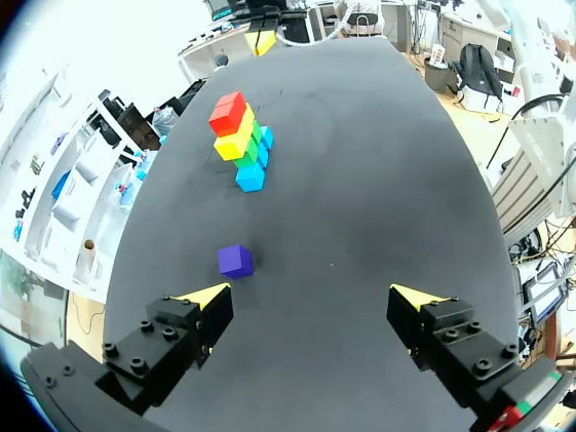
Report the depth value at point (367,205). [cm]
25.5
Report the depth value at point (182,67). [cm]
215.7
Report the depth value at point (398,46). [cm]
193.8
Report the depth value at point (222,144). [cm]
25.5
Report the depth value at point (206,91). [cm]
60.8
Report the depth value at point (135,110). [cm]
141.5
